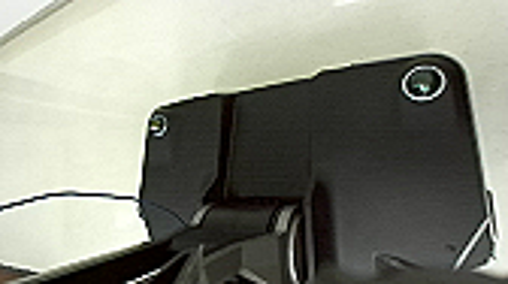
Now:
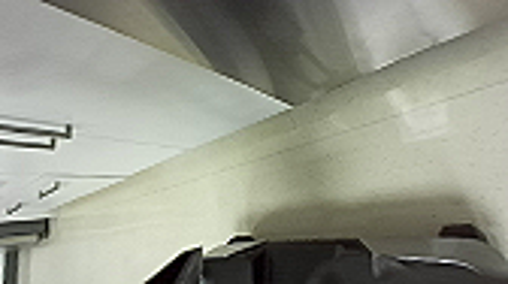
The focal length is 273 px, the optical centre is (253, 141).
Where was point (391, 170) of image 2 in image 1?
[367, 39]
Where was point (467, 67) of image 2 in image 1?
out of view
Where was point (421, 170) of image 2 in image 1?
[396, 38]
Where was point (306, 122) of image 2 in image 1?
out of view
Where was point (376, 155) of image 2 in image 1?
[354, 25]
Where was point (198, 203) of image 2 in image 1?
[158, 88]
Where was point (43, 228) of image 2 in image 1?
out of view
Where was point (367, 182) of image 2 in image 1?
[341, 52]
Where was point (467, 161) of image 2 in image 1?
[439, 27]
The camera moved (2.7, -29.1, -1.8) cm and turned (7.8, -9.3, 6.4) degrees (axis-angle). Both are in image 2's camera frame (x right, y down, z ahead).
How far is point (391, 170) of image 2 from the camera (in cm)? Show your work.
Same point in image 1: (367, 39)
Lens distortion: small
Without the rotation = (367, 39) rotated by (-7.8, 9.3, -6.4) degrees = (406, 58)
Shift in y = 58 − 170 = -112 px
Pixels from centre = 58 − 141 = -83 px
Depth = (focal length × move down − pixels from centre × move ahead) / shift = (273 × (-29.1) − (-83) × (-1.8)) / (-112) = (-7944.3 − 149.4) / (-112) = -8093.7 / (-112) = 72.3 cm
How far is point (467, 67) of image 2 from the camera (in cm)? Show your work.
Same point in image 1: out of view, so can't triangulate
Depth ≈ 65.4 cm
